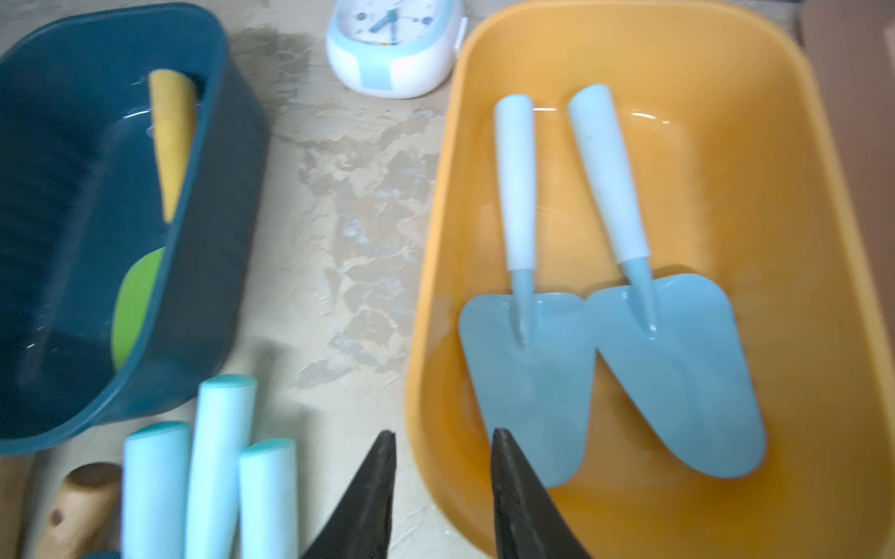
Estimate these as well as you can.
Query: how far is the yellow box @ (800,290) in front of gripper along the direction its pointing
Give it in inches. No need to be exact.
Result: 2 in along the approach axis.
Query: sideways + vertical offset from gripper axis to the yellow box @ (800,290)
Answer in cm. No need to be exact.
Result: You'd move 15 cm to the right and 2 cm up.
